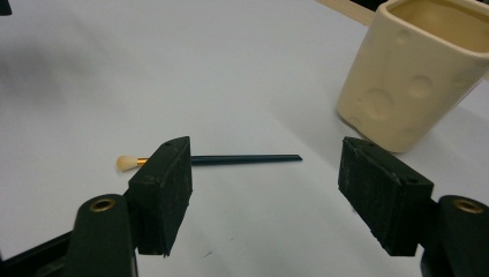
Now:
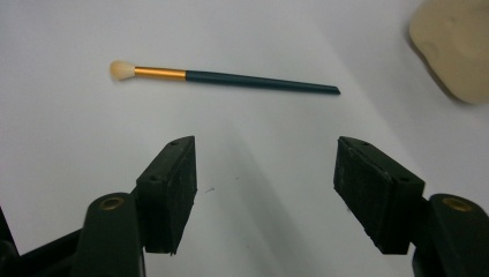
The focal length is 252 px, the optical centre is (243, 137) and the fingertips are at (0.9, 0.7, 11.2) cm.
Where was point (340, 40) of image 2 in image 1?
[293, 124]
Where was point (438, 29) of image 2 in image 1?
[354, 107]
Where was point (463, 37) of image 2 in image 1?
[370, 109]
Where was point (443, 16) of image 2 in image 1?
[354, 99]
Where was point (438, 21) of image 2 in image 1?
[352, 102]
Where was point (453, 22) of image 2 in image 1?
[360, 101]
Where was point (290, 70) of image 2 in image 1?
[260, 148]
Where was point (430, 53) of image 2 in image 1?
[356, 123]
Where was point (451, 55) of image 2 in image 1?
[369, 122]
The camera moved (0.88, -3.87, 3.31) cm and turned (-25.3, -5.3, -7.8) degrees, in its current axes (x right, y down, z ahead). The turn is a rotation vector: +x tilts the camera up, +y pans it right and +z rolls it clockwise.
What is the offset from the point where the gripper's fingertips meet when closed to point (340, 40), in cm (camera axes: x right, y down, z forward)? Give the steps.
In image 1: (293, 124)
Lens distortion: small
Without the rotation = (293, 124) rotated by (25.3, 5.3, 7.8) degrees = (336, 10)
Parallax in y = 10 - 40 = -30 px
Pixels from centre = 10 - 137 = -127 px
Depth = (focal length * move down - pixels from centre * move ahead) / parallax = (252 * (-3.87) - (-127) * 3.31) / (-30) = (-975.24 - (-420.37)) / (-30) = -554.87 / (-30) = 18.5 cm
Right of the camera = (x - centre x) * depth / focal length = (340 - 243) * 18.5 / 252 = 7.1 cm
Down from the camera = (y - centre y) * depth / focal length = (40 - 137) * 18.5 / 252 = -7.1 cm
From the fingertips = (right, down, depth) - fingertips = (7.1, -7.1, 18.5) - (0.9, 0.7, 11.2) = (6.2, -7.8, 7.3) cm
Between the fingers? no
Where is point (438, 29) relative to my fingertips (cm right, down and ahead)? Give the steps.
In image 1: (354, 107)
Lens distortion: small
Without the rotation = (354, 107) rotated by (25.3, 5.3, 7.8) degrees = (417, -4)
Parallax in y = -4 - 29 = -33 px
Pixels from centre = -4 - 137 = -141 px
Depth = (focal length * move down - pixels from centre * move ahead) / parallax = (252 * (-3.87) - (-141) * 3.31) / (-33) = (-975.24 - (-466.71)) / (-33) = -508.53 / (-33) = 15.4 cm
Right of the camera: about 12.1 cm
Down from the camera: about -6.7 cm
From the fingertips = (right, down, depth) - fingertips = (12.1, -6.7, 15.4) - (0.9, 0.7, 11.2) = (11.2, -7.4, 4.2) cm
Between the fingers? no
